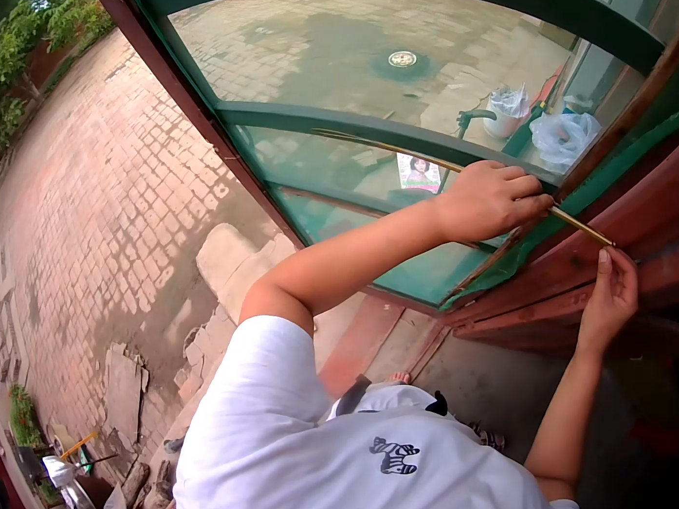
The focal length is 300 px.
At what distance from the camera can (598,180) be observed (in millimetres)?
195

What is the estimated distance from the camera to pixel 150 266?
2.318 meters

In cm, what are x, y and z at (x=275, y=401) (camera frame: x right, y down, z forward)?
(-4.9, 10.9, 20.1)

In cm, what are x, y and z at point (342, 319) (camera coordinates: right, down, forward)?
(1.4, 35.2, 159.4)

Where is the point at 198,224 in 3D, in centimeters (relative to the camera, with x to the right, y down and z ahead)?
(-117.9, -25.8, 229.4)

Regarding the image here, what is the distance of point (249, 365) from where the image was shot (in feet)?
0.728

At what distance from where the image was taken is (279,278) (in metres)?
0.320

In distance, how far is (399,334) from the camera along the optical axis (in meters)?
1.470

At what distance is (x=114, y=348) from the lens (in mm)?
2163

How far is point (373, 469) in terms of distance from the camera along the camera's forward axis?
17.9 centimetres

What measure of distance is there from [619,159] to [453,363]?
1.417m

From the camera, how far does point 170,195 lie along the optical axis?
250.9cm

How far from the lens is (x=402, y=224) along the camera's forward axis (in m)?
0.313

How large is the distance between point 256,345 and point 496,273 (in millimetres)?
481

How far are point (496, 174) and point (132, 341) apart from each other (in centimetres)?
289.6
